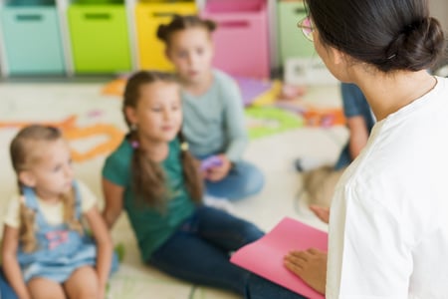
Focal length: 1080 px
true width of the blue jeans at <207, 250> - 0.8 ft
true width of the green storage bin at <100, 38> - 1.1 ft
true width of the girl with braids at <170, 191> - 1.0 ft
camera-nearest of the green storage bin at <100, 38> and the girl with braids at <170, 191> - the girl with braids
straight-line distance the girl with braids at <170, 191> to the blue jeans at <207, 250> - 0.7 ft
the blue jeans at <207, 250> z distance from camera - 10.3 ft
